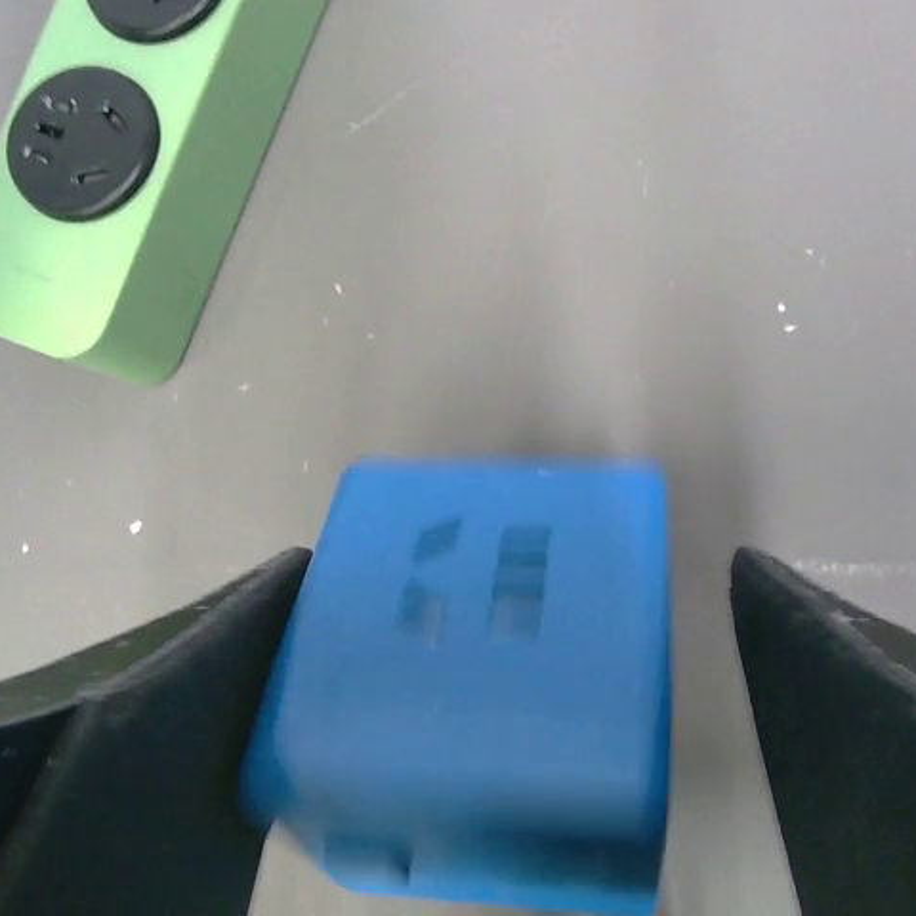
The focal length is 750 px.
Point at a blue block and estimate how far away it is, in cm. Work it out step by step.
Position in the image: (460, 743)
Edges: (273, 675), (668, 690)
Size in pixels = √((668 − 273)² + (690 − 675)²) = 395 px
Real size ≈ 5.7 cm
Depth = focal length × real size ÷ size in pixels = 750 × 5.7 ÷ 395 = 10.8 cm
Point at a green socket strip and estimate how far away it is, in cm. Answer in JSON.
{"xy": [88, 252], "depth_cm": 16.8}
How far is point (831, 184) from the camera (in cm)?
17.9
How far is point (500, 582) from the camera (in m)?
0.115
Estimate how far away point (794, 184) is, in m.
0.180
